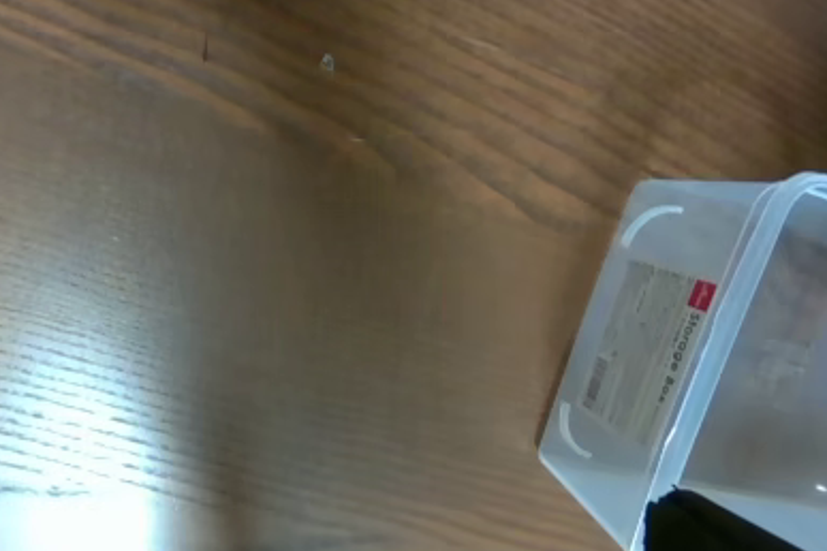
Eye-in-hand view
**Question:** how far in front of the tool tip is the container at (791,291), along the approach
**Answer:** 291 mm

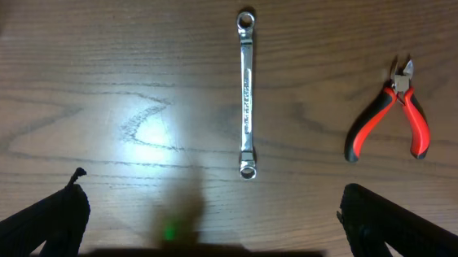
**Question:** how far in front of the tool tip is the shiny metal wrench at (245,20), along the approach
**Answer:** 170 mm

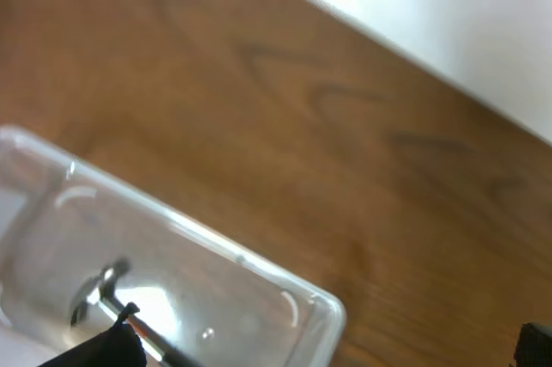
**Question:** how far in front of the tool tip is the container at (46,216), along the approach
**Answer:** 276 mm

